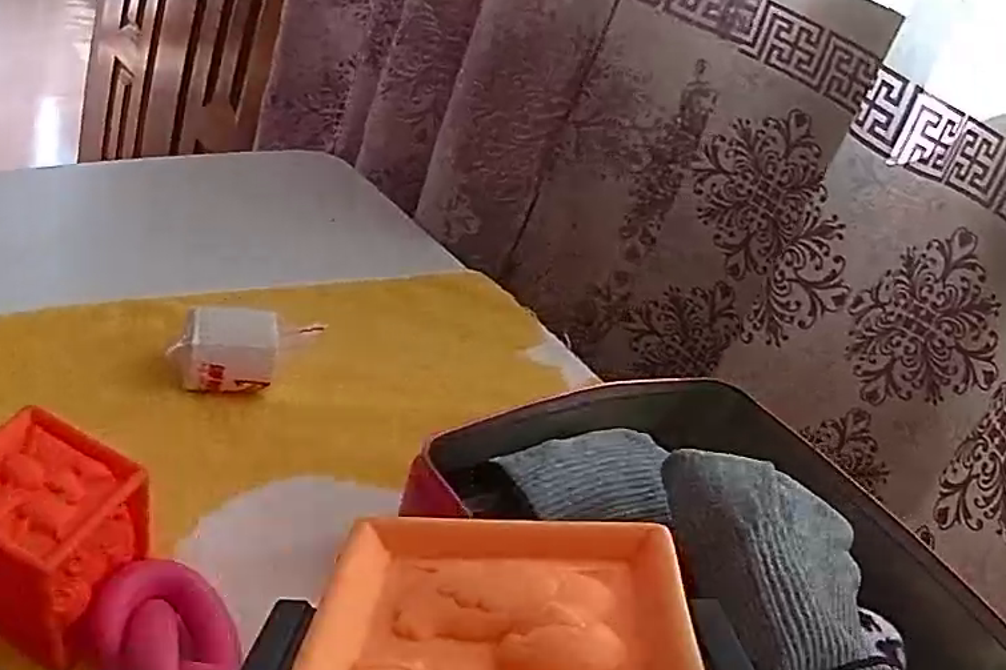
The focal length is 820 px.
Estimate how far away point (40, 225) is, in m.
0.425
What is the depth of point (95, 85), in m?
1.470
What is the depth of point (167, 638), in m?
0.223
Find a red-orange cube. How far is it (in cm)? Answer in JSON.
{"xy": [39, 521], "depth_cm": 21.0}
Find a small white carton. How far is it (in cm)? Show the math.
Location: (232, 350)
Opposite edges: (231, 305), (231, 393)
Apparent size = 393 - 305 = 88 px
Actual size ≈ 3.8 cm
Depth = focal length · actual size / apparent size = 820 · 3.8 / 88 = 35.4 cm
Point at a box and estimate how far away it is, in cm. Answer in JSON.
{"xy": [920, 592], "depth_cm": 31.1}
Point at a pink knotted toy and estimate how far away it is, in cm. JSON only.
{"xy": [165, 641], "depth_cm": 22.2}
